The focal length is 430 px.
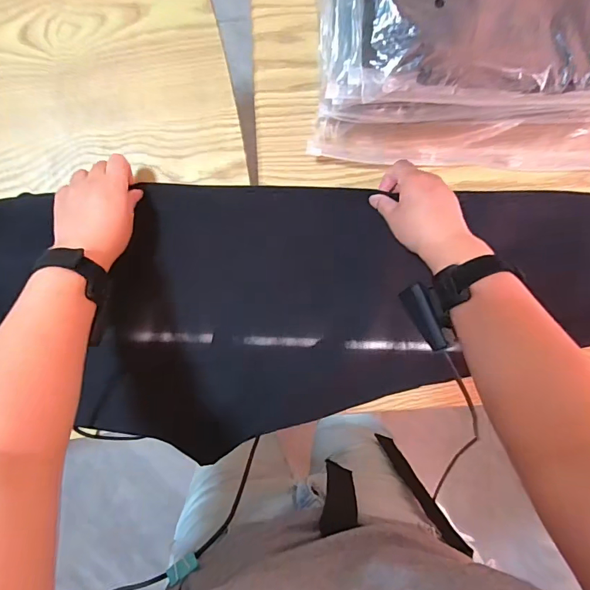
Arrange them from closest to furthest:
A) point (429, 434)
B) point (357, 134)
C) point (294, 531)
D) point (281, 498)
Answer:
point (294, 531) < point (281, 498) < point (357, 134) < point (429, 434)

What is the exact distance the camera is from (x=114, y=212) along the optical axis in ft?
1.337

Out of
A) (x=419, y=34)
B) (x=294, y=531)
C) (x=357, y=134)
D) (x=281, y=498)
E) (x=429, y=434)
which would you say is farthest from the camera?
(x=429, y=434)

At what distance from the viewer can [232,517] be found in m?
0.442

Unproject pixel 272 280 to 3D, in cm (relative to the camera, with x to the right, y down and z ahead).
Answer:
(-2.9, -1.5, 51.1)

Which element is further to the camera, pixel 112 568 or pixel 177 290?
pixel 112 568

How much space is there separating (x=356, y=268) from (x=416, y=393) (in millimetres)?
183

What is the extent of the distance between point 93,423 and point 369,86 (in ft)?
1.496

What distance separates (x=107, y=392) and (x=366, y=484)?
338mm

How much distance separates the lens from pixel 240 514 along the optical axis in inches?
17.60

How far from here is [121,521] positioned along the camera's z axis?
1237 mm

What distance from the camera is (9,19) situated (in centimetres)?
47.2

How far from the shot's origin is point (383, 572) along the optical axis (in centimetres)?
24.6

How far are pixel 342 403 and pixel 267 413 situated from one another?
9.1 cm

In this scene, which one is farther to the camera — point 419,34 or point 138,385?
point 138,385

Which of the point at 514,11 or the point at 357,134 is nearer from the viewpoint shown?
the point at 514,11

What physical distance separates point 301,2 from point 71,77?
27.0 cm

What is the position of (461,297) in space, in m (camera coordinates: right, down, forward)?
(0.141, 0.004, 0.383)

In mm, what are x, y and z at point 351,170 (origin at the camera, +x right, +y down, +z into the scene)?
(62, -142, 513)

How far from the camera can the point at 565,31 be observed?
1.223ft

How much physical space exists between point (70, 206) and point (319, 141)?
0.274 meters

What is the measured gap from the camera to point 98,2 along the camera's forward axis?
0.479 meters

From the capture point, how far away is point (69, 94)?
1.565 ft
